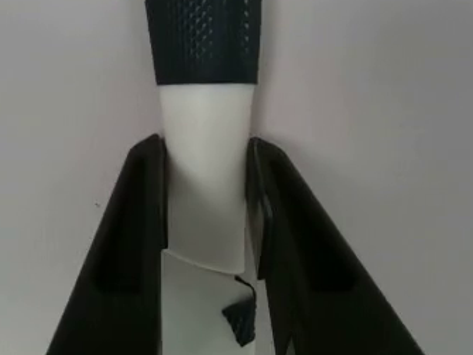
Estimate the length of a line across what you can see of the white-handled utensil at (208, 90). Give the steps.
True size ≈ 2.4 cm
Edge pixels: (160, 93), (255, 88)
Size in pixels = √((255 − 160)² + (93 − 88)²) = 95 px
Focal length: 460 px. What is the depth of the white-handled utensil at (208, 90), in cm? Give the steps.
Depth = focal length × true size ÷ size in pixels = 460 × 2.4 ÷ 95 = 11.6 cm
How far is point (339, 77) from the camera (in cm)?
12.7
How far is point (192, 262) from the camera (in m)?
0.12
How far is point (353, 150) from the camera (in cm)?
13.1
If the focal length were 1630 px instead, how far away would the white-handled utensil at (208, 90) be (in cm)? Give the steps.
Depth = focal length × true size ÷ size in pixels = 1630 × 2.4 ÷ 95 = 41.2 cm
